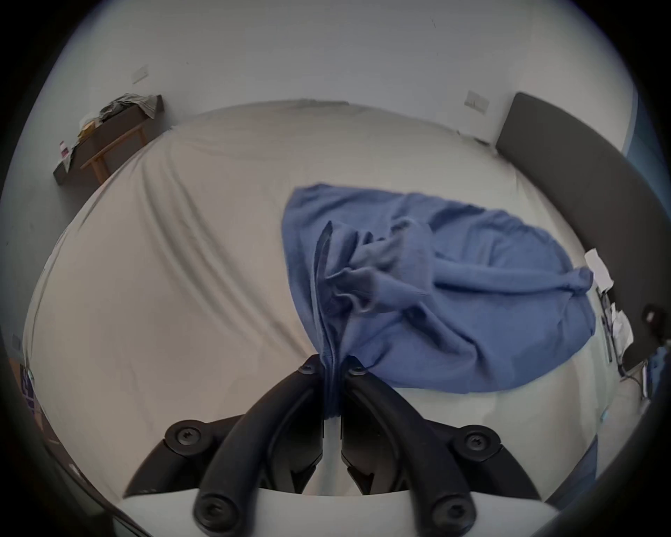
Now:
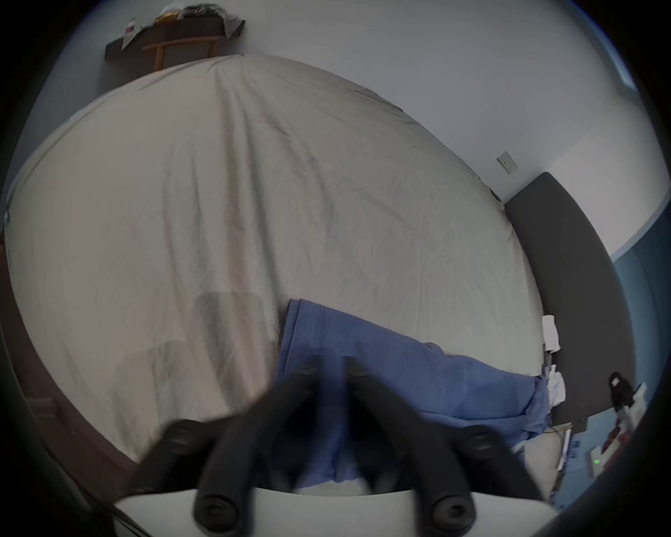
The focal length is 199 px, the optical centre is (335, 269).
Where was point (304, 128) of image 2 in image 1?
[212, 200]
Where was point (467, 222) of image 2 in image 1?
[460, 199]
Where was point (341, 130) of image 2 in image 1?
[259, 173]
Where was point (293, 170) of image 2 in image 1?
[194, 276]
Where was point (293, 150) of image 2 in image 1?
[195, 245]
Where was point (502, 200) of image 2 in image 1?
[491, 143]
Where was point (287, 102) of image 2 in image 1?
[200, 173]
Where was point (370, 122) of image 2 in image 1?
[303, 137]
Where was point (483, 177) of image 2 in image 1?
[462, 128]
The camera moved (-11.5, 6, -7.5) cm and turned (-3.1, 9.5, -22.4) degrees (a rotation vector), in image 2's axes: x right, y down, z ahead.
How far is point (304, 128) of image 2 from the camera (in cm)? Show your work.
In image 1: (212, 200)
Lens distortion: too large to triangulate
Estimated depth ≈ 29.5 cm
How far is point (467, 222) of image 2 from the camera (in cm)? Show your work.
In image 1: (460, 199)
Lens distortion: too large to triangulate
Estimated depth ≈ 43.4 cm
